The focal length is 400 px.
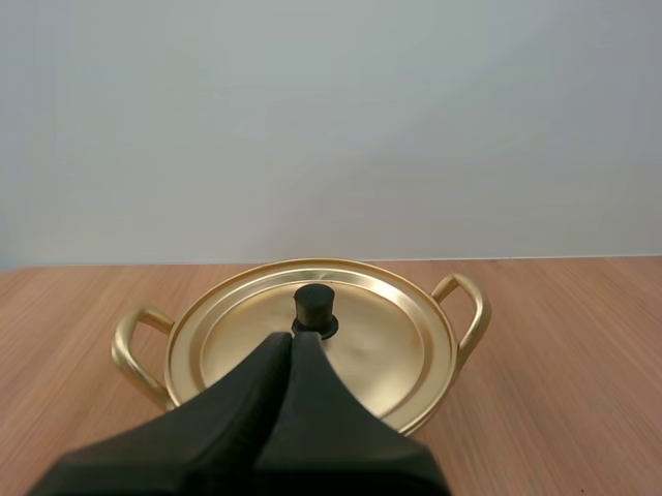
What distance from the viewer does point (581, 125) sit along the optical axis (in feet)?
1.270

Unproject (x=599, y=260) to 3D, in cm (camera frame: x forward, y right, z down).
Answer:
(44.7, 29.3, 1.6)

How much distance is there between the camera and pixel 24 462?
23.9 cm

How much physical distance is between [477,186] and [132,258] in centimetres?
37.9

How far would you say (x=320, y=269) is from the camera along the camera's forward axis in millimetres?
287

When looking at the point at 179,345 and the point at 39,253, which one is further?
the point at 39,253

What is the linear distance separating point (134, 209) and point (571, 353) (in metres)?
0.425

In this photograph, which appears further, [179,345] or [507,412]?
[507,412]

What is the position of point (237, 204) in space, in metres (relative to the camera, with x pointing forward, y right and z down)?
(0.413, -0.104, -0.044)

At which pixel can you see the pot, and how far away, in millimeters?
(460,315), 363 millimeters

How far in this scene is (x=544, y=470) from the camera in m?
0.235

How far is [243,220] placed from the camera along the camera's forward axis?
424 mm

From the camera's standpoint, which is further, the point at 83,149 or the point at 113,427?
the point at 83,149

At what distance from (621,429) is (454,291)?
17.2 centimetres

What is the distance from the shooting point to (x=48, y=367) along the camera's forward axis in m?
0.308

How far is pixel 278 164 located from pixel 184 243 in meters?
0.138

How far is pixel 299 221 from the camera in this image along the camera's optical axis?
428 millimetres

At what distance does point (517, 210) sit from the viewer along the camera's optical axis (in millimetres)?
431
